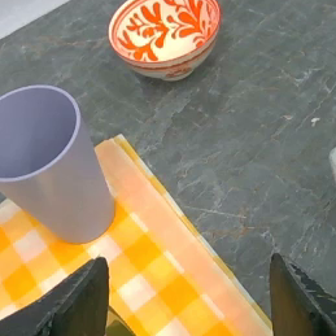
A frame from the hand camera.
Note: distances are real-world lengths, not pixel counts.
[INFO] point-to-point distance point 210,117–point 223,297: 19.1cm.
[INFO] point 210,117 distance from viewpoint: 51.2cm.
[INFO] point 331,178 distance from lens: 44.4cm.
